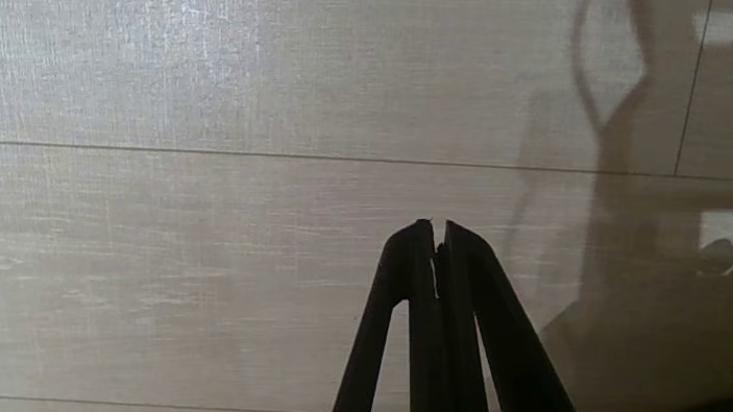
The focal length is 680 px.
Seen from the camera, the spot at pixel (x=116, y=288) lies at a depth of 47.8 cm.
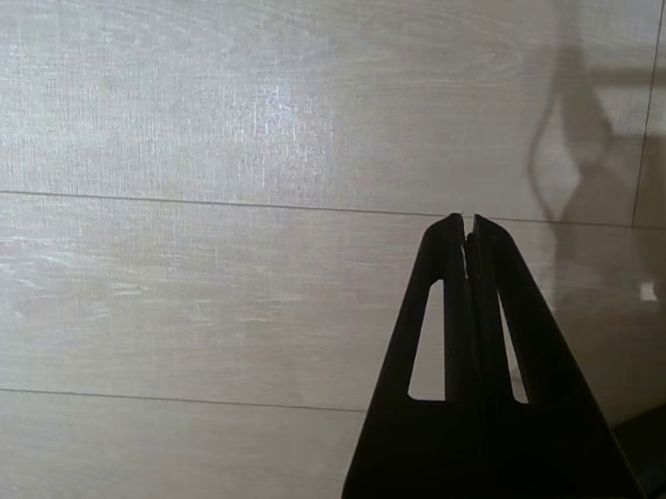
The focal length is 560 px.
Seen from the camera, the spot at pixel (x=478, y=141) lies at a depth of 47.5 cm.
